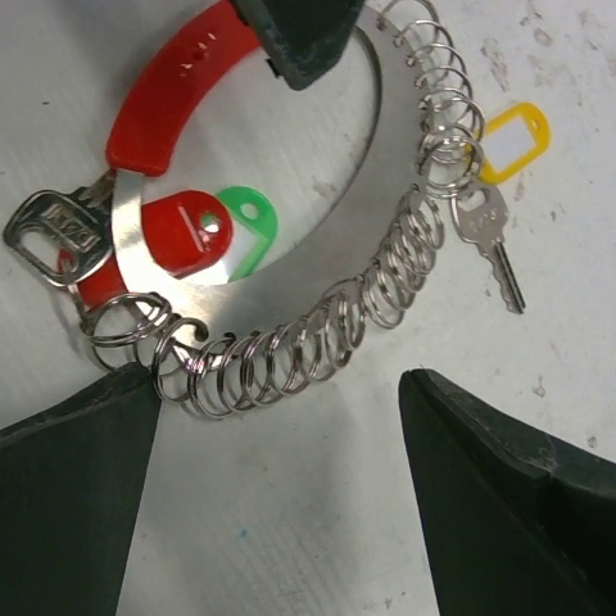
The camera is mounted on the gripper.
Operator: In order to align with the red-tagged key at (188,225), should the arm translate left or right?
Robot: For the red-tagged key at (188,225), it's left.
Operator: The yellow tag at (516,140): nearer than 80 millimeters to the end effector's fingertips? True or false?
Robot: false
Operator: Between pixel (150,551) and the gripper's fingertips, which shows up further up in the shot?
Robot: In the shot, the gripper's fingertips appear further up.
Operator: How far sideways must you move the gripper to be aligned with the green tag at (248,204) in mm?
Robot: About 9 millimeters left.
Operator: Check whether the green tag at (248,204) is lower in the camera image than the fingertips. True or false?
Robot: False.
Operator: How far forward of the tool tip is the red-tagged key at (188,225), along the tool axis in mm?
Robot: Roughly 37 millimeters.
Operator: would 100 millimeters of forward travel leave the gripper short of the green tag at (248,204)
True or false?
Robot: false
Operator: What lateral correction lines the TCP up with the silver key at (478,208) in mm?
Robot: About 75 millimeters right, I think.
